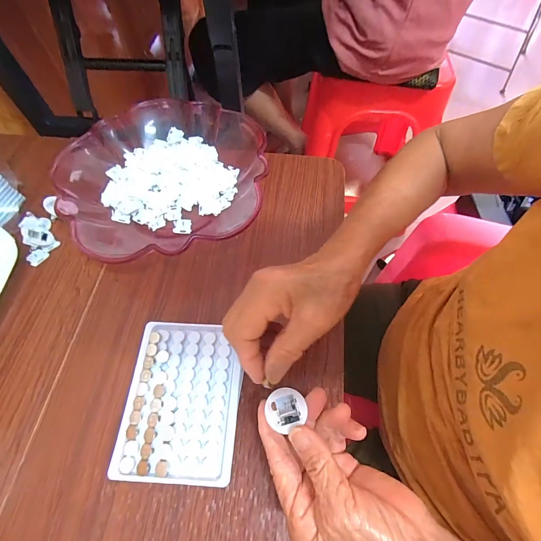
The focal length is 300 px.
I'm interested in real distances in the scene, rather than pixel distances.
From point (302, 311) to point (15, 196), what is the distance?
421 millimetres

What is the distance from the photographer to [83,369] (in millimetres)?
310

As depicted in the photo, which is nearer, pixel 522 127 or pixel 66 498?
pixel 522 127

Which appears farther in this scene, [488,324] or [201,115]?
[201,115]

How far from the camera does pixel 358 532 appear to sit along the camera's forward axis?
0.583 feet

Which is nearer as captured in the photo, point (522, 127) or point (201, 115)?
point (522, 127)

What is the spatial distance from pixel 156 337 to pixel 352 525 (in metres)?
0.213

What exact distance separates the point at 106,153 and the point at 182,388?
0.318 metres

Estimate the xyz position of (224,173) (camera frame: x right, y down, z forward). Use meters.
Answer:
(-0.062, -0.131, 0.407)

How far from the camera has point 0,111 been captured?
54.2 centimetres

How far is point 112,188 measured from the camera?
0.393 meters

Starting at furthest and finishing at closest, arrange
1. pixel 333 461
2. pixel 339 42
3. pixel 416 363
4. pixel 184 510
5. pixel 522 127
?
pixel 339 42 > pixel 416 363 > pixel 184 510 > pixel 522 127 > pixel 333 461

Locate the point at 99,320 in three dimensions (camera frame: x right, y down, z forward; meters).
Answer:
(-0.190, 0.055, 0.335)

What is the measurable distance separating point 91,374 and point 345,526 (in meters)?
0.268

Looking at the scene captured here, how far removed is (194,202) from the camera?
15.54 inches

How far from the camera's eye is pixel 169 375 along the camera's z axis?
0.277m

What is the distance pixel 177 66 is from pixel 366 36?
33.3 centimetres

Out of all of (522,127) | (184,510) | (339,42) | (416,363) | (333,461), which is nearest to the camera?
(333,461)

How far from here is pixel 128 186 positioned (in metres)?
0.400

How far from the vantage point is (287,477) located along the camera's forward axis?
211 mm

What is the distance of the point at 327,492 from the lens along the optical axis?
191 millimetres

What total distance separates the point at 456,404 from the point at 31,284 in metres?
0.459

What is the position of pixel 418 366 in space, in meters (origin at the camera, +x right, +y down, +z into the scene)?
(0.153, 0.099, 0.310)
